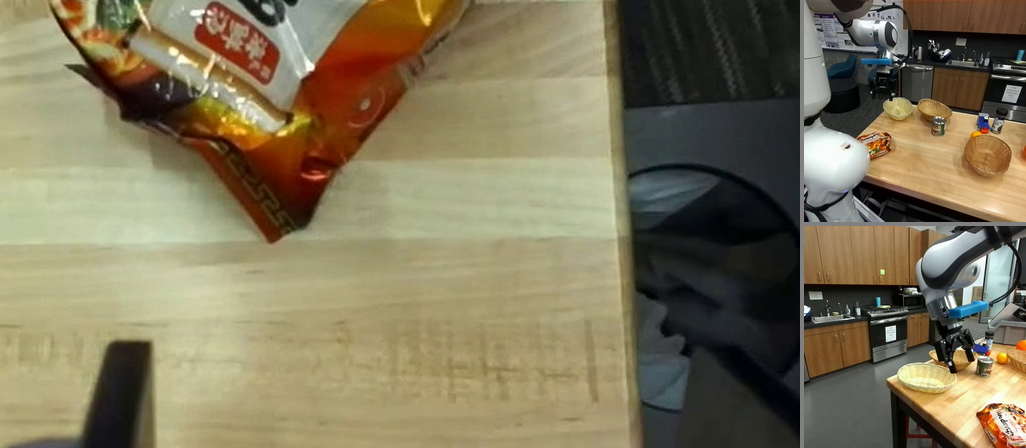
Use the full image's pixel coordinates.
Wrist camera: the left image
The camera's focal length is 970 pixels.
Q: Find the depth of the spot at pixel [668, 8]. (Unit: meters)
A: 1.435 m
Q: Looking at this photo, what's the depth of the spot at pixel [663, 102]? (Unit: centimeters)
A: 140.9 cm
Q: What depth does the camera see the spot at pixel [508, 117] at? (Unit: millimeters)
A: 333 mm
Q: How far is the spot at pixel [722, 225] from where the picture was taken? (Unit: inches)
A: 37.4 in
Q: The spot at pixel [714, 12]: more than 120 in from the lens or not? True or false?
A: false
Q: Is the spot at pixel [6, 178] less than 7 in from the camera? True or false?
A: false
